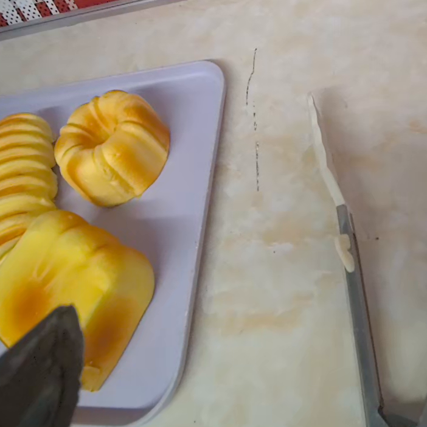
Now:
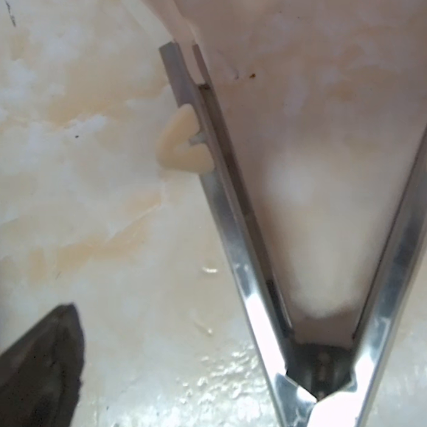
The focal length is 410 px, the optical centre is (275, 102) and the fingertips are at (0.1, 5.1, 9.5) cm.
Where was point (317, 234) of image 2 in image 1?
[405, 342]
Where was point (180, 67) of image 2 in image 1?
[345, 217]
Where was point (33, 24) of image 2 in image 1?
[266, 191]
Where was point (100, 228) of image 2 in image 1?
[273, 307]
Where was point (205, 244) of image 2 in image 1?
[334, 331]
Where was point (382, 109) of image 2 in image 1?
out of view
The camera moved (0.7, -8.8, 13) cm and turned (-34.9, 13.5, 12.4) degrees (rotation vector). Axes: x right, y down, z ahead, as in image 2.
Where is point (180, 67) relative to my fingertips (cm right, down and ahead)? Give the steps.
Same point in image 1: (345, 217)
Lens distortion: small, but non-square pixels can throw off triangulation
Depth by eye: about 12.6 cm
Right of the camera = (x - centre x) * depth / focal length = (180 - 275) * 12.6 / 410 = -2.9 cm
Down from the camera = (y - centre y) * depth / focal length = (67 - 102) * 12.6 / 410 = -1.1 cm
From the fingertips = (right, down, depth) - fingertips = (-2.9, -1.1, 12.6) - (0.1, 5.1, 9.5) = (-3.0, -6.2, 3.1) cm
Between the fingers? no
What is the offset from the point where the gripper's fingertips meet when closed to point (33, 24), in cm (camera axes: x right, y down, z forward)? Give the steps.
Same point in image 1: (266, 191)
Lens distortion: small
Without the rotation = (266, 191) rotated by (34.9, -13.5, -12.4) degrees = (153, -58)
Disparity in x = 153 - 33 = 120 px
Pixels from centre = 153 - 275 = -122 px
Depth = (focal length * move right - pixels from centre * move ahead) / disparity = (410 * 0.7 - (-122) * 13) / 120 = (287 - (-1586)) / 120 = 1873 / 120 = 15.6 cm
Right of the camera: about -9.2 cm
Down from the camera: about -2.8 cm
From the fingertips = (right, down, depth) - fingertips = (-9.2, -2.8, 15.6) - (0.1, 5.1, 9.5) = (-9.3, -7.9, 6.1) cm
Between the fingers? no
